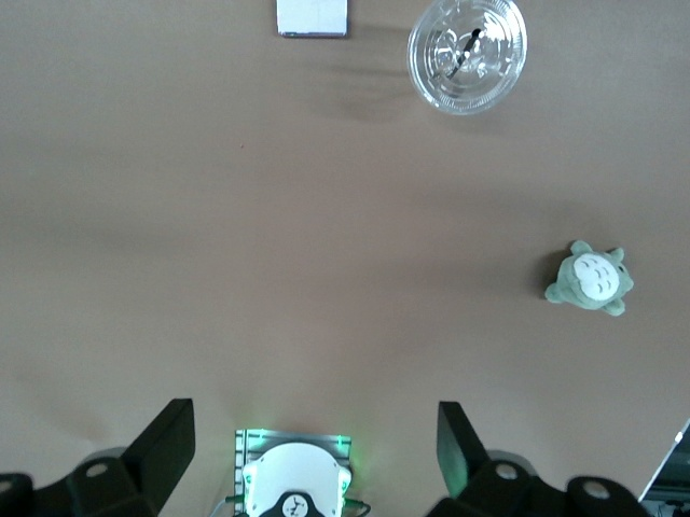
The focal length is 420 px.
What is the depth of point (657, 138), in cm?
52.0
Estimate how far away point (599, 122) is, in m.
0.510
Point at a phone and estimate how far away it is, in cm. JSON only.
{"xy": [303, 18], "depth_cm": 44.9}
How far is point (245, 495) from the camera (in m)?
0.740
